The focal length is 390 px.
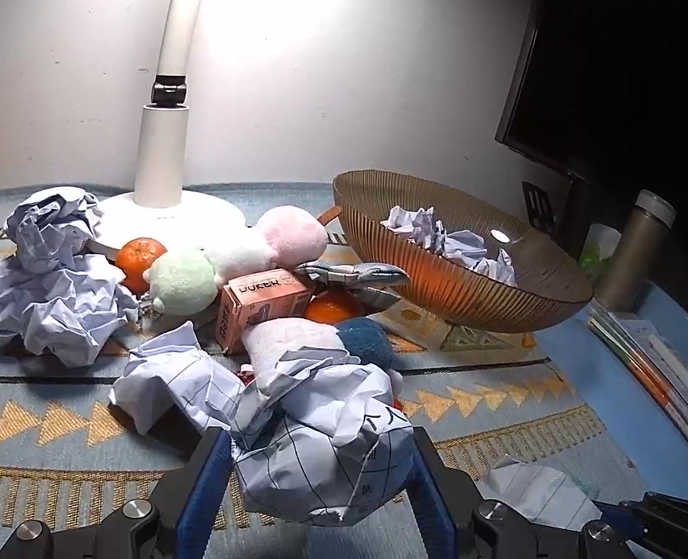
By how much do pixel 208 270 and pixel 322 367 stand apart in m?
0.129

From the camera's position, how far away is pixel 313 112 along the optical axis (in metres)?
0.431

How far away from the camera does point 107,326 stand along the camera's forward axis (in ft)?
0.580

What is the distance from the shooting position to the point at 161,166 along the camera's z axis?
328 millimetres

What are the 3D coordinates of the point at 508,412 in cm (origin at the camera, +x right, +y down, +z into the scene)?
(11.6, 8.8, 23.9)

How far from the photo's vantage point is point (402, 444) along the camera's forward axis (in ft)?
0.300

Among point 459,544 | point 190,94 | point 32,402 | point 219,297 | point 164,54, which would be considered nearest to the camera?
point 459,544

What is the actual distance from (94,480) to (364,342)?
15.0cm

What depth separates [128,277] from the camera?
0.231 meters

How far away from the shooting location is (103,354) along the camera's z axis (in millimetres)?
188

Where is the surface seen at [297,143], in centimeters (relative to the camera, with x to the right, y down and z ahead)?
(-5.3, -16.6, 44.4)

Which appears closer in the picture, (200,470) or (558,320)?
(200,470)

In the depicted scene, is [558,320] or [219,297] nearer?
[219,297]

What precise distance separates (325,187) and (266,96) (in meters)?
0.139

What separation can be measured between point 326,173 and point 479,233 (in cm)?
20.6

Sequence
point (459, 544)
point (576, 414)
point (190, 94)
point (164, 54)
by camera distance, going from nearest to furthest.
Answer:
point (459, 544) → point (576, 414) → point (164, 54) → point (190, 94)

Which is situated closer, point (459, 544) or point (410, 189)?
point (459, 544)

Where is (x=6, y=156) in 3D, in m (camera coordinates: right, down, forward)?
(-0.389, -0.168, 0.308)

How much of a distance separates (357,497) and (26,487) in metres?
0.144

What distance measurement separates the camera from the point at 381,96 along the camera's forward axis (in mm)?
444

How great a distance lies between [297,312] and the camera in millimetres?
239

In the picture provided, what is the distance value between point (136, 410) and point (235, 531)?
0.071 meters

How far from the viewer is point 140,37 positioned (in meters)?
0.315
